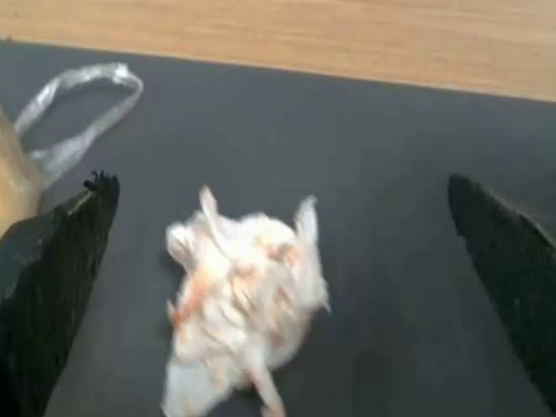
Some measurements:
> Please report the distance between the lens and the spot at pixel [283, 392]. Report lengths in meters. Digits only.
0.145
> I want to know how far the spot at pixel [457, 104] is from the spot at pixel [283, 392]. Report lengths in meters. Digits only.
0.168
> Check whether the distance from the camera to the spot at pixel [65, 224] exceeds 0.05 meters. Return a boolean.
true
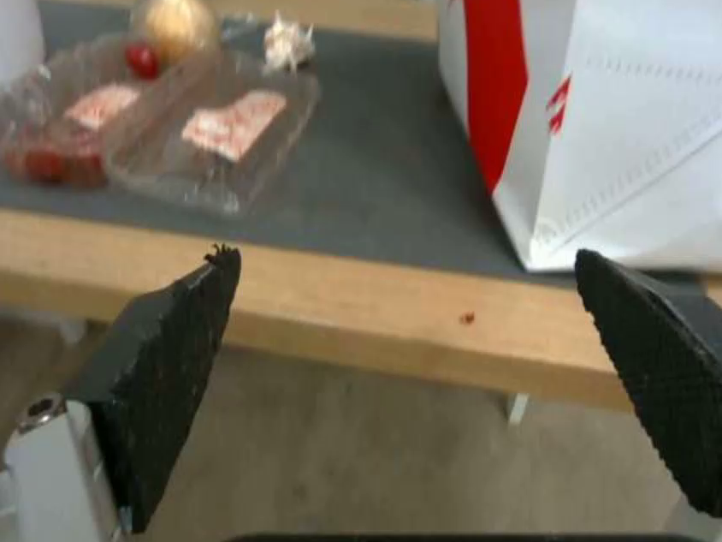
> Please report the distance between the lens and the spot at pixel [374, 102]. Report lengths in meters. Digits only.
0.434
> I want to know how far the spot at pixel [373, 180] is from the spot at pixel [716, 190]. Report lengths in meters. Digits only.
0.228
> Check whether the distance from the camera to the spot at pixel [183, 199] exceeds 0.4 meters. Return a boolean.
false
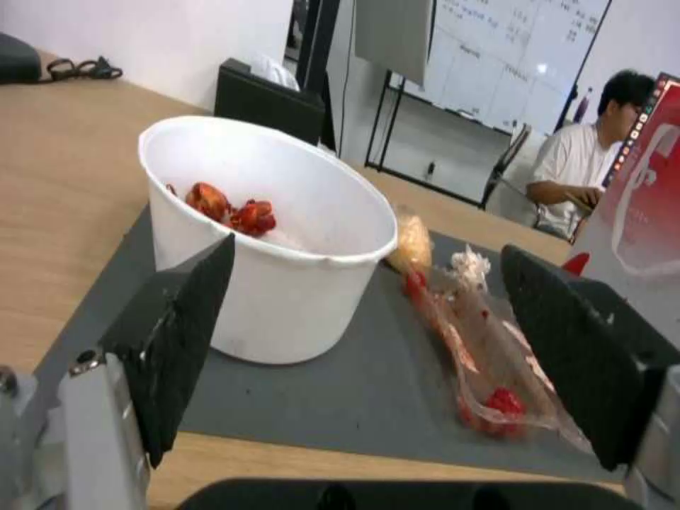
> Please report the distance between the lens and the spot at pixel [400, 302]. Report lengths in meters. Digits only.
0.426
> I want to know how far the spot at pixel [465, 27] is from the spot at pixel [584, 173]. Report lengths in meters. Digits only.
1.363
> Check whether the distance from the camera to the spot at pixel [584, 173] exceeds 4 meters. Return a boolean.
false
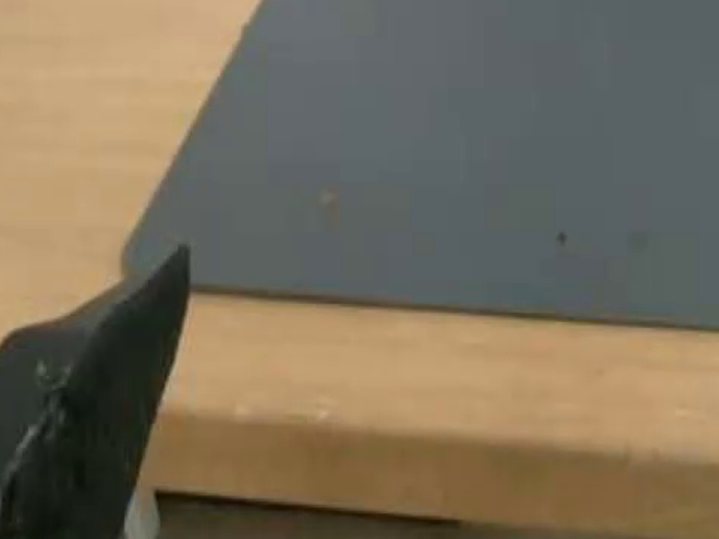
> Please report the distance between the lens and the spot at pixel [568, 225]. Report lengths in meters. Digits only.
0.235
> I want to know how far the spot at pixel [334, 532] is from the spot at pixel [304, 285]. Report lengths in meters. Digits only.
0.979
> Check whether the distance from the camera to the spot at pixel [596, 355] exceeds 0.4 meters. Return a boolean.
false
